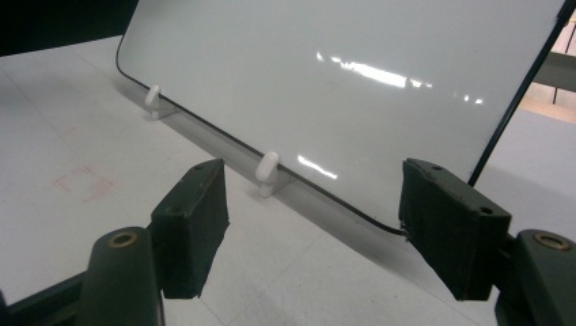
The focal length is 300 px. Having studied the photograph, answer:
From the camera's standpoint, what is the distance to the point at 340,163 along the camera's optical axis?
0.641 feet

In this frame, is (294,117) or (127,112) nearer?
(294,117)

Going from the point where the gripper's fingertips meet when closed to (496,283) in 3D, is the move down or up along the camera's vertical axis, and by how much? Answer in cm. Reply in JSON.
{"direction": "down", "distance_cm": 2.3}

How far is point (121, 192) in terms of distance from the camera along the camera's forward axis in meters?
0.232

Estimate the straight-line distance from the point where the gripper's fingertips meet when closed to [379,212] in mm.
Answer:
85

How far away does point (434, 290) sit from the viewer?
17.5 centimetres

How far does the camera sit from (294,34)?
0.228 meters

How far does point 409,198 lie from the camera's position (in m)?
0.098

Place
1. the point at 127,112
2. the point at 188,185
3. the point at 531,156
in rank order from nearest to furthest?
1. the point at 188,185
2. the point at 531,156
3. the point at 127,112

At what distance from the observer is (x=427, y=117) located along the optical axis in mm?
173

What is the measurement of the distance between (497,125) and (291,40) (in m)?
0.151

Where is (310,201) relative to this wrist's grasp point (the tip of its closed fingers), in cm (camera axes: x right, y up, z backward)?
(0.9, -2.4, -11.7)

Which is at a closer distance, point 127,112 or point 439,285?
point 439,285

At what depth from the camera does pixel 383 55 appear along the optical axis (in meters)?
0.191

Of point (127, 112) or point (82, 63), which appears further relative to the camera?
point (82, 63)

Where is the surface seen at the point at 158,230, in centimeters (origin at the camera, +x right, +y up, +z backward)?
(-3.0, -1.6, -6.9)

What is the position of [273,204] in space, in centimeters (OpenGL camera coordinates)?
(-1.1, -3.2, -22.6)

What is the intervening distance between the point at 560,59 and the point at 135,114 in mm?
1634

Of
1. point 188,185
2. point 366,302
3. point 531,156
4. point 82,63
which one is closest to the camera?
point 188,185

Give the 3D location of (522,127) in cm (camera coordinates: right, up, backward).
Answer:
(25.7, 3.9, -32.1)

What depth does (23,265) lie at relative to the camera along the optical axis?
0.595 ft

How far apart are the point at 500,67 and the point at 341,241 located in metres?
0.138

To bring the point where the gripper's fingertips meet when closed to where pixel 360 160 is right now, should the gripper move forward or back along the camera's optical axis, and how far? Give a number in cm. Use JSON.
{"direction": "forward", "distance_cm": 7.7}

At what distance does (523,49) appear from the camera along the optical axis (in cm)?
15.5

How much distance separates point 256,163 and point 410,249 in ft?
0.460

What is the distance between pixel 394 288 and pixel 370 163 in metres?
0.076

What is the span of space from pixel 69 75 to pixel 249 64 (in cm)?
30.9
